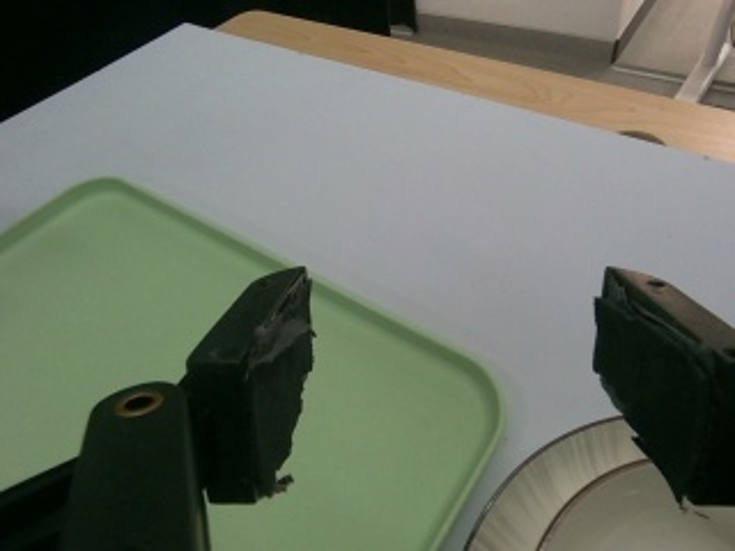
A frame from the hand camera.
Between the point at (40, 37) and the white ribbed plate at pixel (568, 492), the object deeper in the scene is the point at (40, 37).
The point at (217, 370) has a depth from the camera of 2.8 inches.
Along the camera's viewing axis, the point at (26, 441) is 11.2 inches out.
